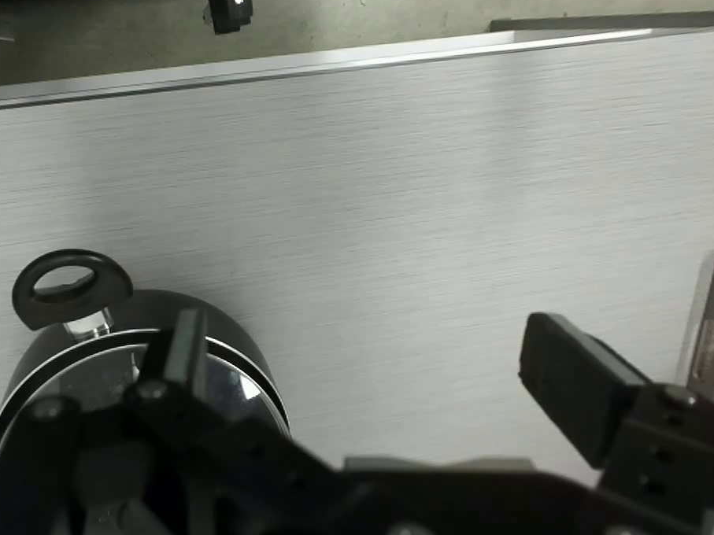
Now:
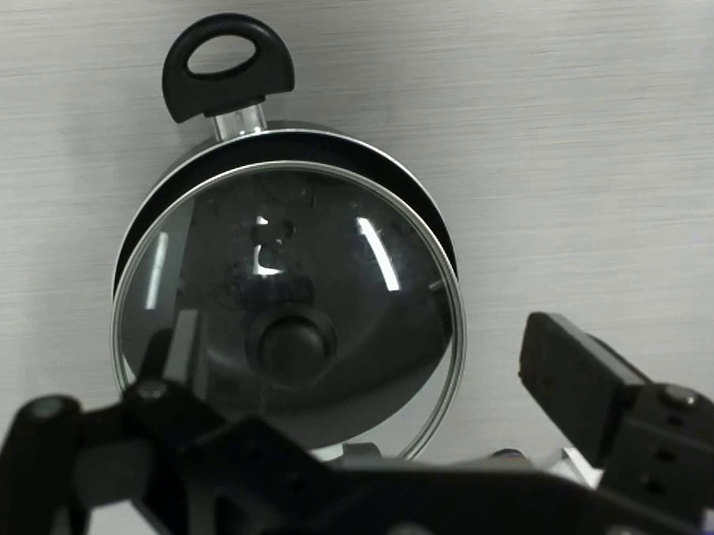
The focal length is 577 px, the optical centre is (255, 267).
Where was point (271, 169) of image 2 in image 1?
[121, 359]
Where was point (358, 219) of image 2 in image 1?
hidden
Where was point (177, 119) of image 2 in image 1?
[31, 328]
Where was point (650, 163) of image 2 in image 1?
[453, 285]
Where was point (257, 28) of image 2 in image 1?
[95, 258]
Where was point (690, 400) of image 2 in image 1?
on the gripper
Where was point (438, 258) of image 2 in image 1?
[271, 411]
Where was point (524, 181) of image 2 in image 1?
[353, 307]
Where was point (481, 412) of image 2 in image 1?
hidden
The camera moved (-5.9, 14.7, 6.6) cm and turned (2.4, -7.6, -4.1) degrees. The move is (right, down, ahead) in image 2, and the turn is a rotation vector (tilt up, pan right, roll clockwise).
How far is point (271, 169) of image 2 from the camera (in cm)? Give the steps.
Match in image 1: (121, 359)
Lens distortion: small
With the camera's turn undone = (121, 359) rotated by (-2.4, 7.6, 4.1) degrees = (192, 375)
Shift in y = 375 - 169 = 206 px
Pixels from centre = 375 - 267 = 108 px
Depth = (focal length * move down - pixels from centre * move ahead) / shift = (577 * 14.7 - 108 * 6.6) / 206 = (8481.9 - 712.8) / 206 = 7769.1 / 206 = 37.7 cm
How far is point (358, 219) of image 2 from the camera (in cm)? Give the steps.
Match in image 1: hidden, so can't triangulate
Estimated depth ≈ 38.8 cm
